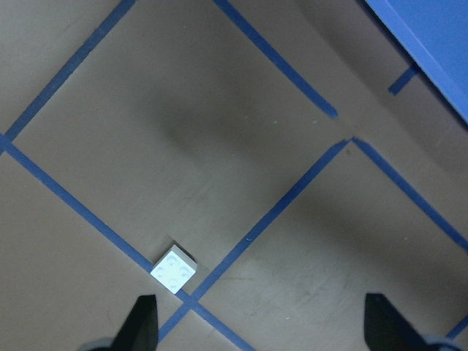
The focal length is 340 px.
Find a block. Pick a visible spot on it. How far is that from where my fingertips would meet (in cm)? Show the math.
Where the fingertips would meet: pixel (262, 298), depth ≈ 16.0 cm
Block: pixel (176, 267), depth ≈ 34.1 cm
Ahead = object depth − fingertip depth = 34.1 − 16.0 = 18.1 cm
Right of the fingertips ≈ -7.3 cm
Down from the fingertips ≈ 3.4 cm
Straight-line distance = √(ahead² + right² + down²) = √(18.1² + (-7.3)² + 3.4²) = 19.8 cm
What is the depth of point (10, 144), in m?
0.32
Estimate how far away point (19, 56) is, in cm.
31.0
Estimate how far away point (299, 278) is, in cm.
35.0
